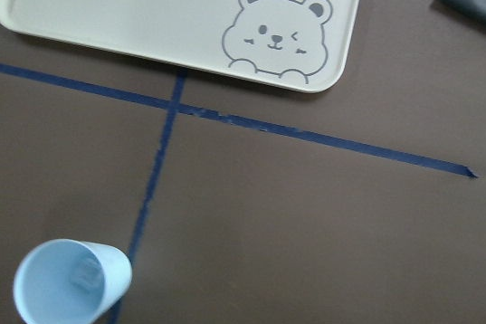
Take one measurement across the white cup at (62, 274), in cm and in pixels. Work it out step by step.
True span ≈ 7.7 cm
Endpoints: (37, 247), (100, 315)
Span in the image = √((100 - 37)² + (315 - 247)²) = 93 px
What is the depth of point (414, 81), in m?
0.44
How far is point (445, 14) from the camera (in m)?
0.45
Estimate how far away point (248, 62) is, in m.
0.44
